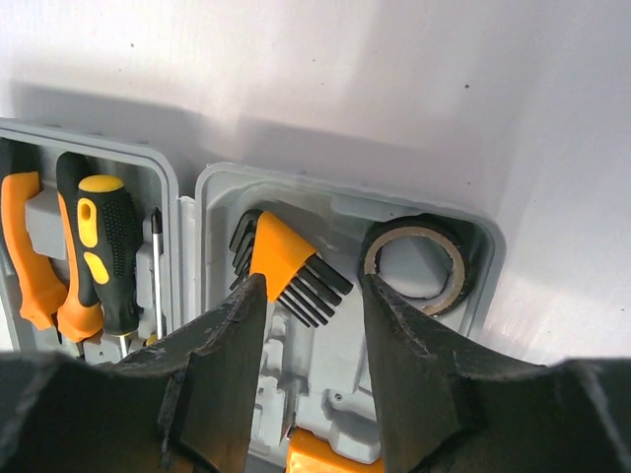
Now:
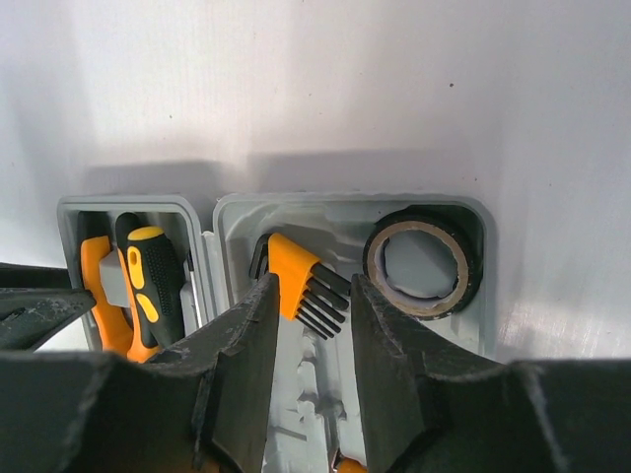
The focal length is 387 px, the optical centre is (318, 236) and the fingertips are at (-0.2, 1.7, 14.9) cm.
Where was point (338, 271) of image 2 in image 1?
[326, 260]
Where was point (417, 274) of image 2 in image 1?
[411, 275]
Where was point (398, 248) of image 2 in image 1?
[397, 249]
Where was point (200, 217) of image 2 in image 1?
[179, 179]
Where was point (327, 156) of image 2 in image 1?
[331, 136]
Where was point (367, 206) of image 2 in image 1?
[381, 206]
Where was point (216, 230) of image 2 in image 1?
[198, 197]
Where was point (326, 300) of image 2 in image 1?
[313, 288]
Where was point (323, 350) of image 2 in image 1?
[293, 329]
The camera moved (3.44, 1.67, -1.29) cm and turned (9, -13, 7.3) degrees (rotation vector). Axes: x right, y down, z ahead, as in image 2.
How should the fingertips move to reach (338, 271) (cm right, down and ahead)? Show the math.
In image 1: (326, 260)
Lens distortion: small
Without the rotation = (326, 260) rotated by (-9, 13, -7.3) degrees = (424, 317)
Disparity in x = 424 - 338 = 86 px
Pixels from centre = 424 - 318 = 106 px
Depth = (focal length × move right - pixels from centre × move ahead) / disparity = (387 × 3.44 - 106 × (-1.29)) / 86 = (1331.28 - (-136.74)) / 86 = 1468.02 / 86 = 17.1 cm
Right of the camera = (x - centre x) × depth / focal length = (338 - 318) × 17.1 / 387 = 0.9 cm
Down from the camera = (y - centre y) × depth / focal length = (271 - 236) × 17.1 / 387 = 1.5 cm
Offset = (right, down, depth) - fingertips = (0.9, 1.5, 17.1) - (-0.2, 1.7, 14.9) = (1.1, -0.2, 2.2) cm
Between the fingers? maybe
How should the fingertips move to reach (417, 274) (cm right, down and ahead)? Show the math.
In image 1: (411, 275)
Lens distortion: small
Without the rotation = (411, 275) rotated by (-9, 13, -7.3) degrees = (524, 325)
Disparity in x = 524 - 417 = 107 px
Pixels from centre = 524 - 318 = 206 px
Depth = (focal length × move right - pixels from centre × move ahead) / disparity = (387 × 3.44 - 206 × (-1.29)) / 107 = (1331.28 - (-265.74)) / 107 = 1597.02 / 107 = 14.9 cm
Right of the camera = (x - centre x) × depth / focal length = (417 - 318) × 14.9 / 387 = 3.8 cm
Down from the camera = (y - centre y) × depth / focal length = (274 - 236) × 14.9 / 387 = 1.5 cm
Offset = (right, down, depth) - fingertips = (3.8, 1.5, 14.9) - (-0.2, 1.7, 14.9) = (4.0, -0.2, 0.0) cm
Between the fingers? maybe
